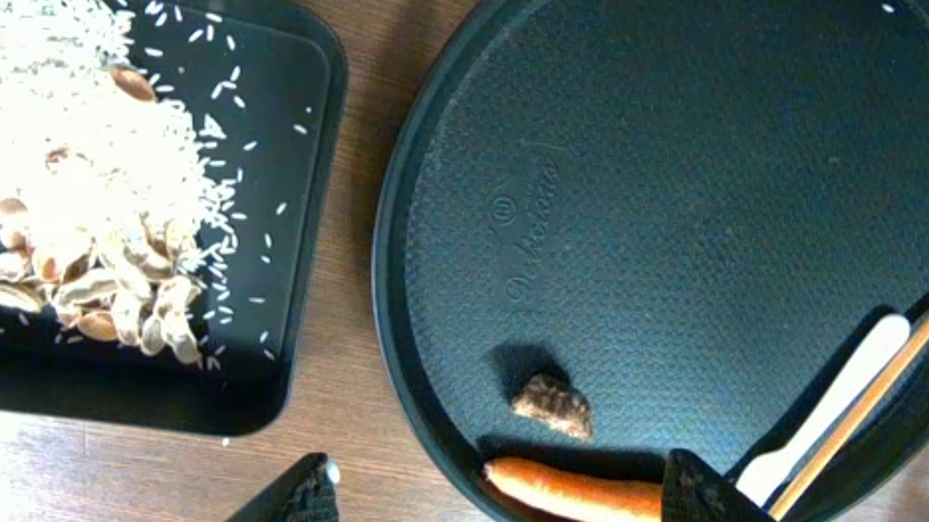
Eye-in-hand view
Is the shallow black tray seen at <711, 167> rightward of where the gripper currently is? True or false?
true
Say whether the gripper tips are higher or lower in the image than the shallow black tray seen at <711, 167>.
The gripper tips are lower in the image.
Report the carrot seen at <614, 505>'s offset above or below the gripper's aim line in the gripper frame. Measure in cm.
It's 20.1 centimetres down in the gripper's frame.
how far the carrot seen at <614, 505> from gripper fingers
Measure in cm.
Estimated at 27.8 centimetres.
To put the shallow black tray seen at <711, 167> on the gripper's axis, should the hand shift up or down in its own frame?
Go down.
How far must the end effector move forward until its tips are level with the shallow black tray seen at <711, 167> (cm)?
Approx. 24.9 centimetres.
